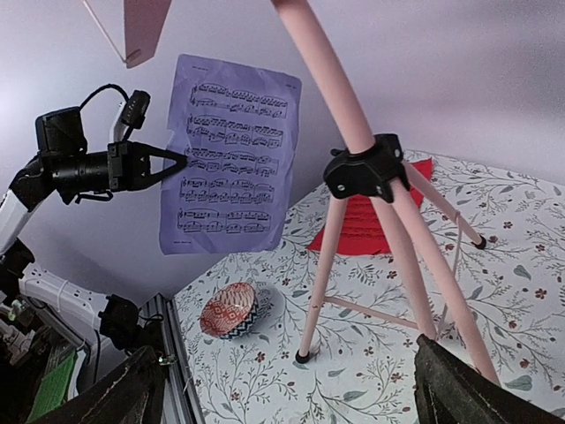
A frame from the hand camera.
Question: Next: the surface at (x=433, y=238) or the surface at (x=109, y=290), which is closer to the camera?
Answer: The surface at (x=433, y=238).

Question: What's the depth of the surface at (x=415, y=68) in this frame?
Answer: About 0.539 meters.

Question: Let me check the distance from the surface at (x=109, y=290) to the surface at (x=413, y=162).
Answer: About 0.853 meters.

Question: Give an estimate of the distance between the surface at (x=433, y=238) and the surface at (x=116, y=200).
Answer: About 0.712 meters.

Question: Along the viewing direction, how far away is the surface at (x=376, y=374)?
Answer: About 0.332 meters.

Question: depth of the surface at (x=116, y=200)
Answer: About 0.669 meters.

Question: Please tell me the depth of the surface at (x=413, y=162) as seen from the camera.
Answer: About 0.663 meters.

